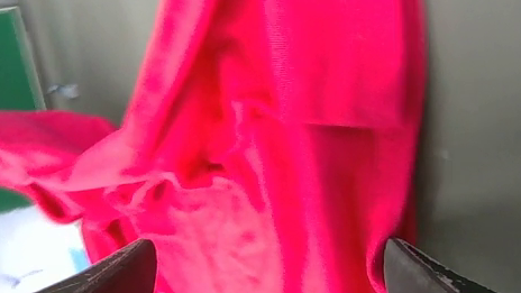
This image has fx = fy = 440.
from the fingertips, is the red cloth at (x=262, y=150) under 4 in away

yep

